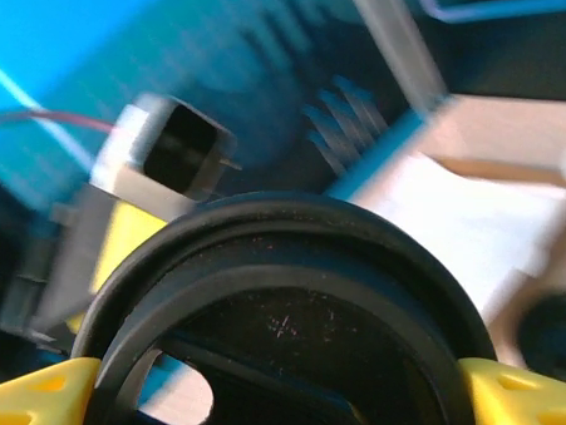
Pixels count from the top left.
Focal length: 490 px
Prompt: How far is the surface at [288, 209] from me, looking through this camera?
Response: ~9.1 cm

Prompt: How far is the black lid @ [285, 362] from me, looking through this camera?
Response: ~8.4 cm

Prompt: How far is the surface at [234, 349] from me, looking through this camera?
Response: ~8.4 cm

